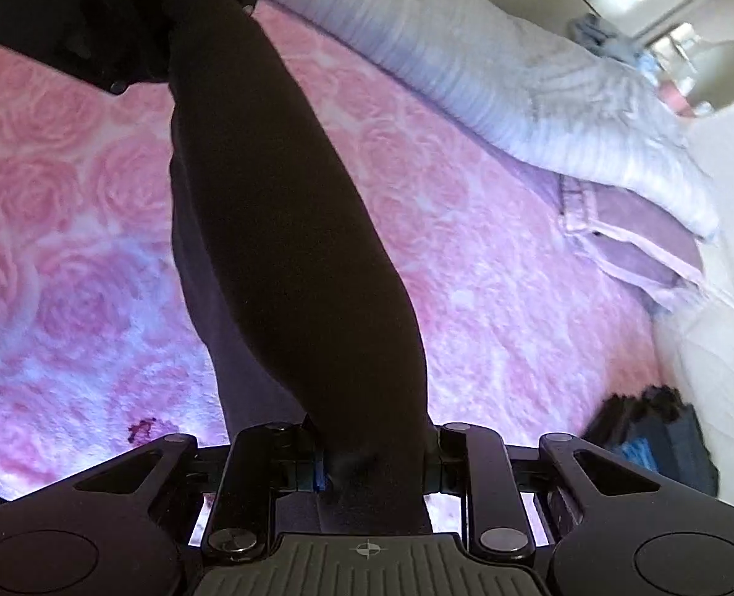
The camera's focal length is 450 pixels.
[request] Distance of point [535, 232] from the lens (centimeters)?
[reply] 88.0 cm or so.
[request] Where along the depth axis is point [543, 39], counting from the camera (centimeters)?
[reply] About 110.9 cm from the camera.
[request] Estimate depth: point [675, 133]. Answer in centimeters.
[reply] About 101.6 cm from the camera.
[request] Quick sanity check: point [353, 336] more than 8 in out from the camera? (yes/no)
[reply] no
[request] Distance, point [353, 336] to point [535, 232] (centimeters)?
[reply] I'd say 86.1 cm.
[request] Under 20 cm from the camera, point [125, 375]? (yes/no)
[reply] no
